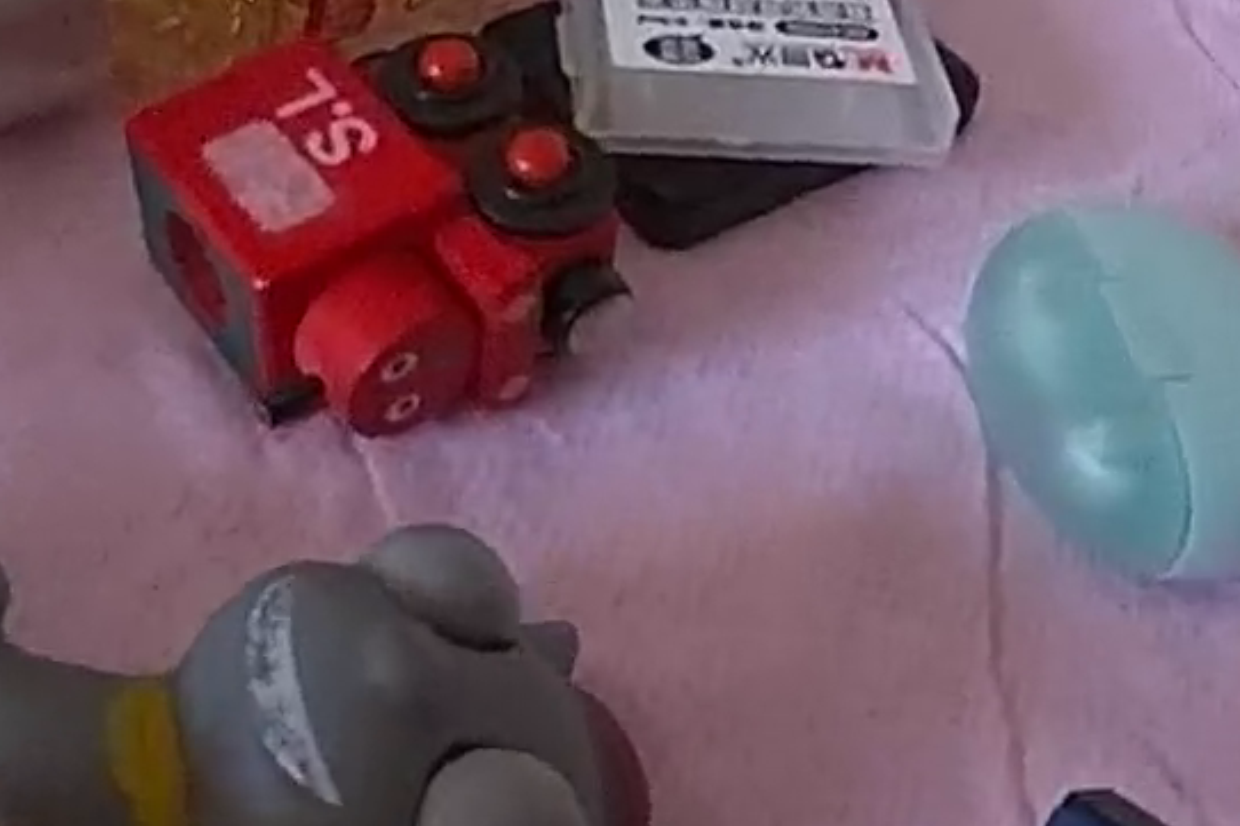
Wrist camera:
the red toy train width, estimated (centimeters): 5.9
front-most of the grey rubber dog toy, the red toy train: grey rubber dog toy
